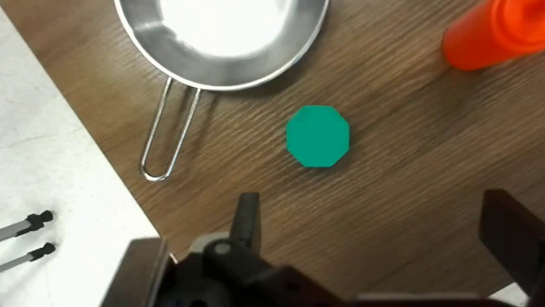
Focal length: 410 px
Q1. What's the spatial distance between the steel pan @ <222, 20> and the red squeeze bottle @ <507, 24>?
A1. Approximately 179 mm.

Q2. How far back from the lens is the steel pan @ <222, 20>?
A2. Approximately 284 mm.

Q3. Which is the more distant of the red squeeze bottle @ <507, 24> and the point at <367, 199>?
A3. The point at <367, 199>.

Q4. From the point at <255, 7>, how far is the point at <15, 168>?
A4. Approximately 996 mm.

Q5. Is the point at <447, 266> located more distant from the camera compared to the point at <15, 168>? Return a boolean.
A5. False

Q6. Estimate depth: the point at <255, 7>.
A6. Approximately 280 mm.

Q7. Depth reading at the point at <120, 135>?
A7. Approximately 301 mm.

